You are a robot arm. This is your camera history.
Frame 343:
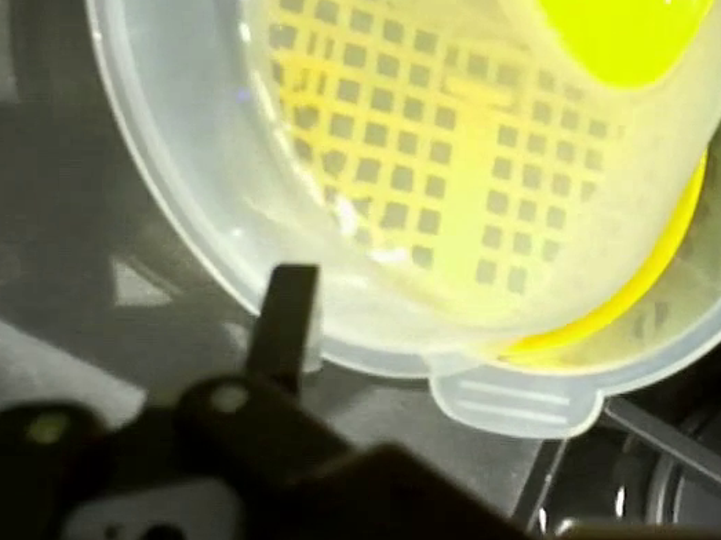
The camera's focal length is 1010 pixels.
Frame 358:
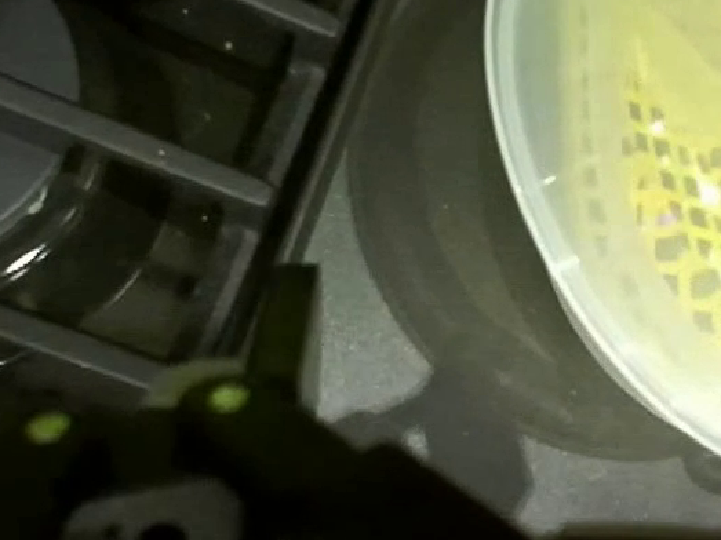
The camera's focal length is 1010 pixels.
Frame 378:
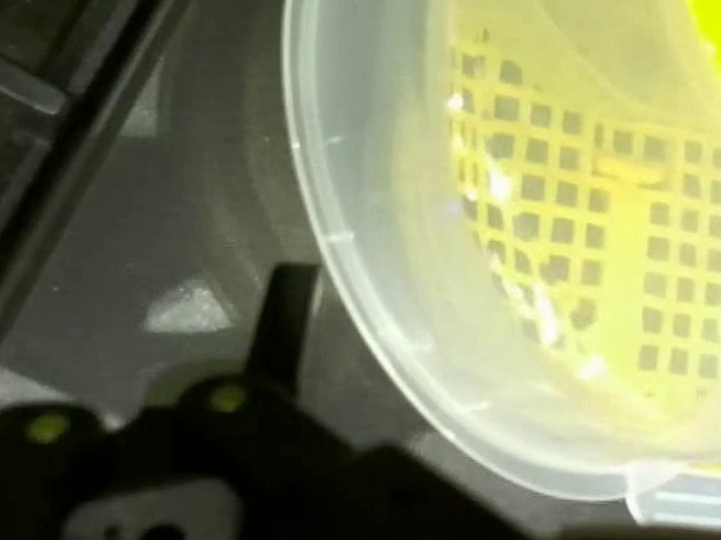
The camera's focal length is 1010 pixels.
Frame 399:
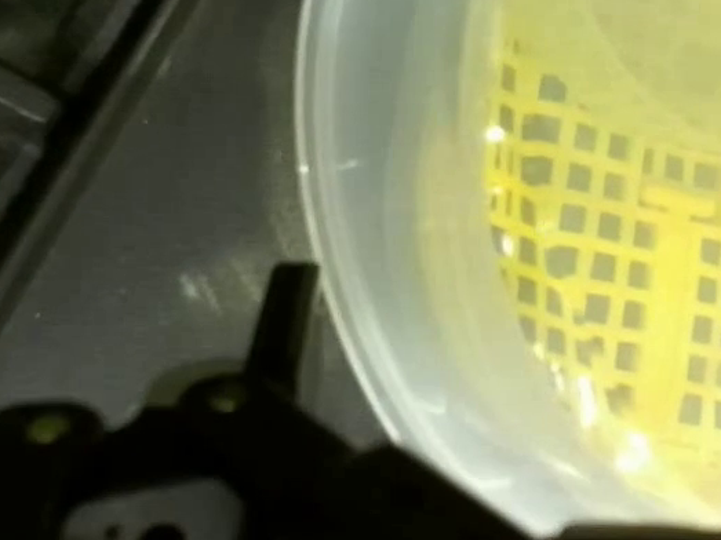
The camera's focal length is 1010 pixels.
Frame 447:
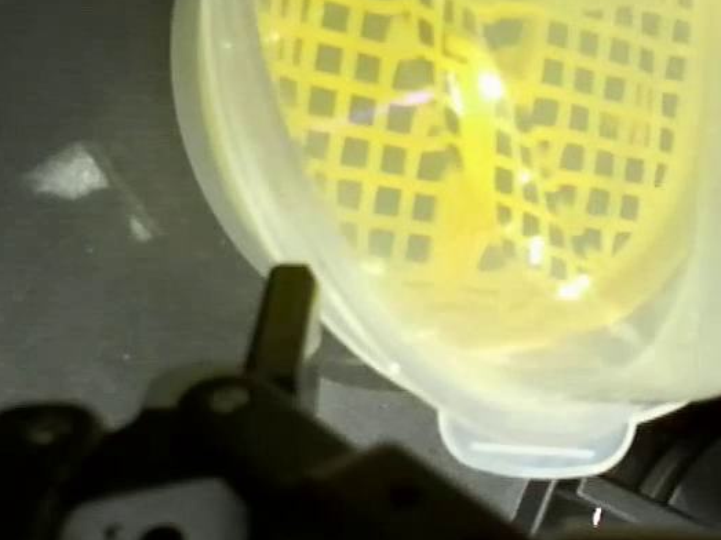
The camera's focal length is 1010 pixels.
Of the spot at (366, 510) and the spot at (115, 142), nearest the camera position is the spot at (366, 510).
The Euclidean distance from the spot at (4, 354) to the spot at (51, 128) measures 0.05 m.
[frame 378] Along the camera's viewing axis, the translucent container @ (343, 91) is 0.19 m out.
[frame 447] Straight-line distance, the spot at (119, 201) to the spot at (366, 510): 0.18 m.
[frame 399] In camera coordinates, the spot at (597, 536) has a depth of 0.10 m.
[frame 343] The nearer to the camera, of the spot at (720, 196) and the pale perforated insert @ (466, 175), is the pale perforated insert @ (466, 175).
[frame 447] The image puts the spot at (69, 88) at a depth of 0.25 m.
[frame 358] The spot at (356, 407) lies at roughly 0.30 m from the camera.
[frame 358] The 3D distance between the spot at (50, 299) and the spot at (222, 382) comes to 0.21 m.
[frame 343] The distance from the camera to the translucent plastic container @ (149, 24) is 0.20 m.
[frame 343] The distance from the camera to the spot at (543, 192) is 0.23 m.
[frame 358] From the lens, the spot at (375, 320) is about 0.30 m away.
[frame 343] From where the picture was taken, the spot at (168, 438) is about 0.12 m away.
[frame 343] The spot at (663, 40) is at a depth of 0.24 m.
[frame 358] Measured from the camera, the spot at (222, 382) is 0.12 m away.
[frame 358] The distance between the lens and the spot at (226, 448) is 0.11 m.
